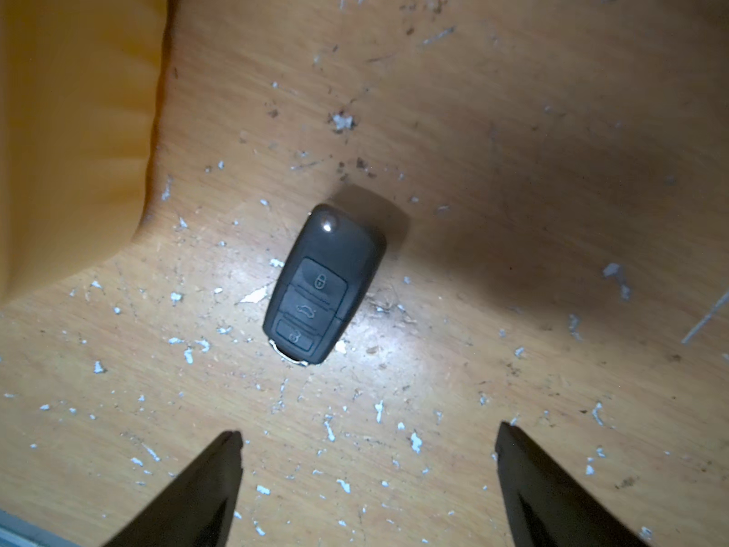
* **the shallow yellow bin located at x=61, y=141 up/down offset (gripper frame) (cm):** 8 up
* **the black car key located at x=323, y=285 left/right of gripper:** left
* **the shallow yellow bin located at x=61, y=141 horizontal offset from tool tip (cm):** 8 left
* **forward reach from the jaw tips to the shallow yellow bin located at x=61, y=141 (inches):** 1
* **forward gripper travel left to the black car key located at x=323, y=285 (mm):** 40
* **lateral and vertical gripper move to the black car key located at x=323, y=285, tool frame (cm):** 2 left; 3 up
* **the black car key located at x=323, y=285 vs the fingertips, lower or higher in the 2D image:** higher
